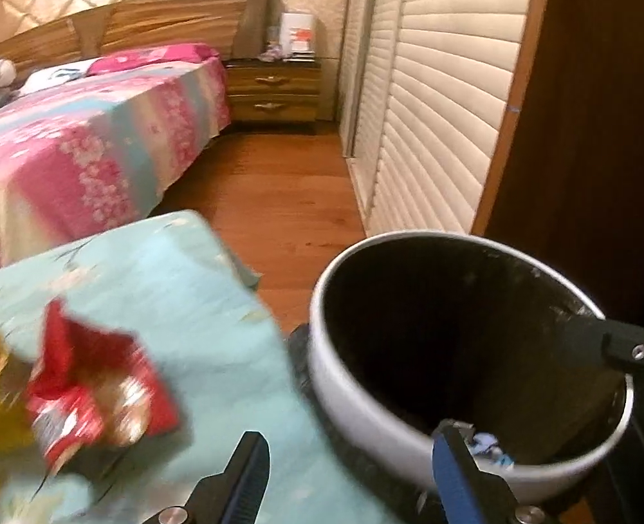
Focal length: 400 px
The surface at x=262, y=126 and the surface at x=191, y=381 are 1835 mm apart.
The estimated depth of the surface at x=419, y=500 from the camera is 149 mm.
From the viewpoint of this photo, the surface at x=78, y=477 is 151 mm away.
The surface at x=191, y=381 lies at roughly 204 mm from the camera.
The surface at x=262, y=126 lies at roughly 1878 mm from the camera.
In camera coordinates, the surface at x=300, y=194 has a depth of 1398 mm.
The surface at x=56, y=132 appears at a camera distance of 620 mm.
Relative to the camera, the surface at x=272, y=246 sits at a depth of 1140 mm.
